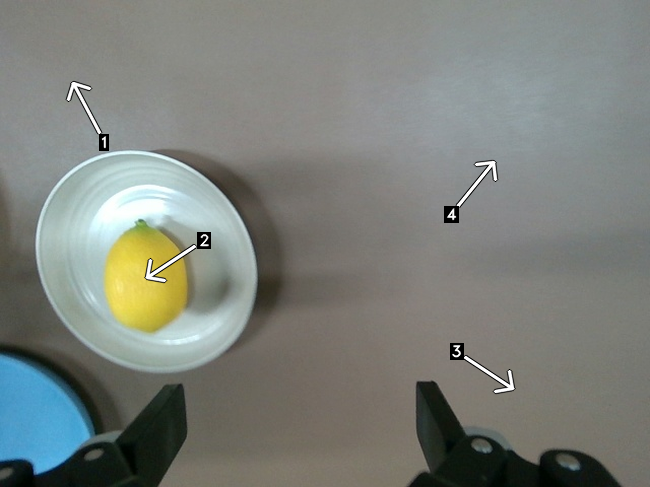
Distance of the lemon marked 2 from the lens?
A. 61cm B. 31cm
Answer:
B
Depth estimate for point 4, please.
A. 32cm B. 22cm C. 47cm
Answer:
A
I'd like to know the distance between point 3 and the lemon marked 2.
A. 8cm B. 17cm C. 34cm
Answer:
C
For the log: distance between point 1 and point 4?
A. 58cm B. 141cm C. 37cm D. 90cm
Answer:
C
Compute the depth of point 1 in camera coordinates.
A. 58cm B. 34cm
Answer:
B
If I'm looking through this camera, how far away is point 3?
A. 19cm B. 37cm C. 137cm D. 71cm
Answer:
B
